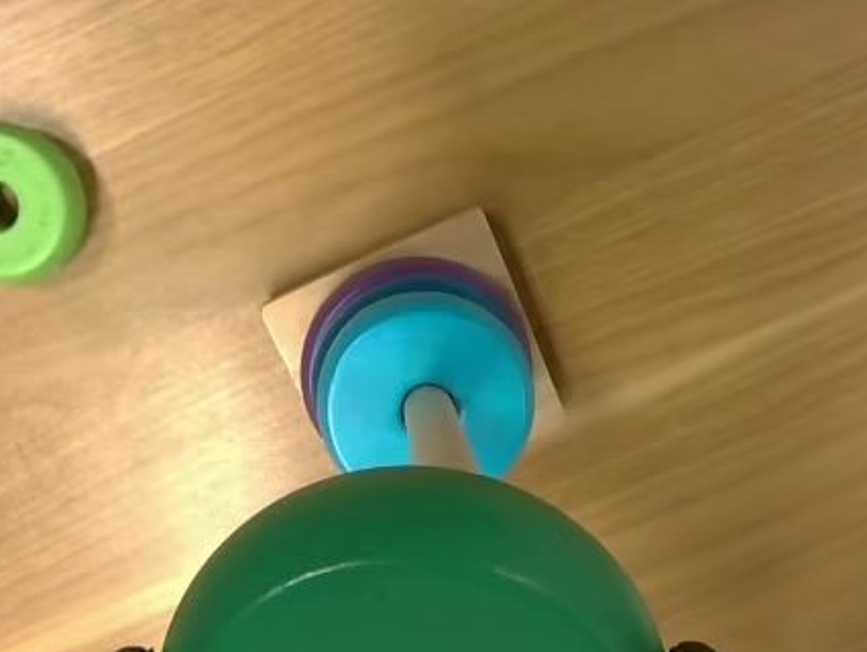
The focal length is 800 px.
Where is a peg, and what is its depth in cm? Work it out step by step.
Position in the image: (434, 432)
Opposite edges: (408, 435), (460, 427)
Apparent size = √((460 - 408)² + (435 - 427)²) = 53 px
Actual size ≈ 1.3 cm
Depth = focal length · actual size / apparent size = 800 · 1.3 / 53 = 19.6 cm
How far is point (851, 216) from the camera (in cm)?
29.2
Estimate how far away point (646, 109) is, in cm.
28.0
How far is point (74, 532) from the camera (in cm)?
31.5
